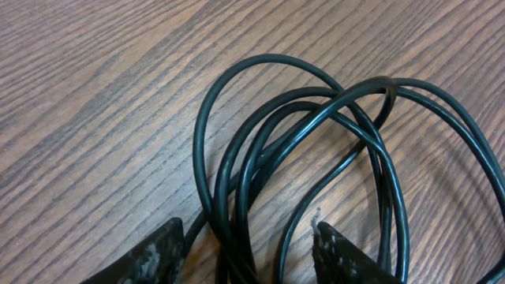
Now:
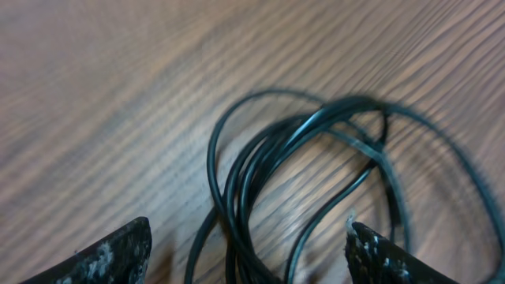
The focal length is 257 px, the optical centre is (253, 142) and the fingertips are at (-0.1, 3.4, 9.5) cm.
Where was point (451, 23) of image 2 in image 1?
[454, 5]
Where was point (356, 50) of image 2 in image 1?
[356, 30]
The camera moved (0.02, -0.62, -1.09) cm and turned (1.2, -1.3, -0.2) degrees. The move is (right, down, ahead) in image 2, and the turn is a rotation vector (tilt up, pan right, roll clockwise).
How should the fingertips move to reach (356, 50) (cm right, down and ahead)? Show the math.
In image 1: (356, 30)
Lens distortion: small
Corrected for the turn = (356, 30) rotated by (-1.2, 1.3, 0.2) degrees = (362, 36)
Parallax in y = 36 - 50 = -14 px
Pixels from centre = 36 - 142 = -106 px
Depth = (focal length * move down - pixels from centre * move ahead) / parallax = (257 * (-0.62) - (-106) * (-1.09)) / (-14) = (-159.34 - 115.54) / (-14) = -274.88 / (-14) = 19.6 cm
Right of the camera = (x - centre x) * depth / focal length = (356 - 253) * 19.6 / 257 = 7.9 cm
Down from the camera = (y - centre y) * depth / focal length = (50 - 142) * 19.6 / 257 = -7.0 cm
Offset = (right, down, depth) - fingertips = (7.9, -7.0, 19.6) - (-0.1, 3.4, 9.5) = (8.0, -10.4, 10.1) cm
If I closed now, would that point be between the fingertips? no
